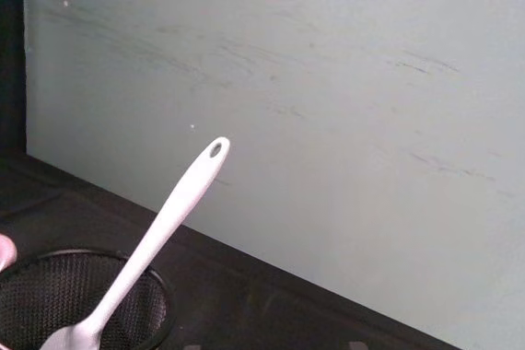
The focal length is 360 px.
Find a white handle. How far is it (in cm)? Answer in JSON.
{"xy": [193, 183], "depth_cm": 21.6}
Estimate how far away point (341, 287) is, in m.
0.78
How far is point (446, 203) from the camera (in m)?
0.66
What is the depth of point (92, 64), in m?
0.76
